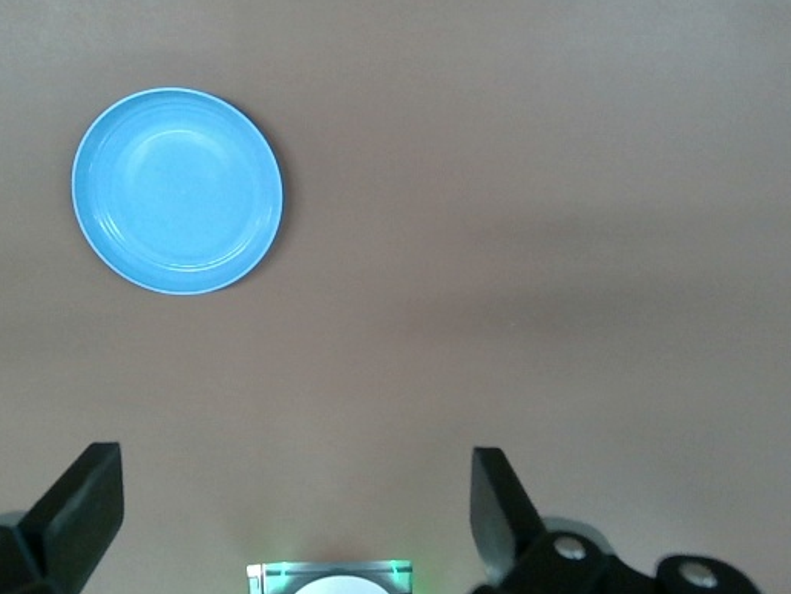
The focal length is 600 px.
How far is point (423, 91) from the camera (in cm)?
56.6
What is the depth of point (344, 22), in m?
0.55
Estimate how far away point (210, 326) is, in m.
0.62
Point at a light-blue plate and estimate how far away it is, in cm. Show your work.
Location: (175, 174)
Edges: (72, 191), (281, 191)
Apparent size = 281 - 72 = 209 px
Actual size: about 19.9 cm
Depth = focal length * actual size / apparent size = 600 * 19.9 / 209 = 57.1 cm
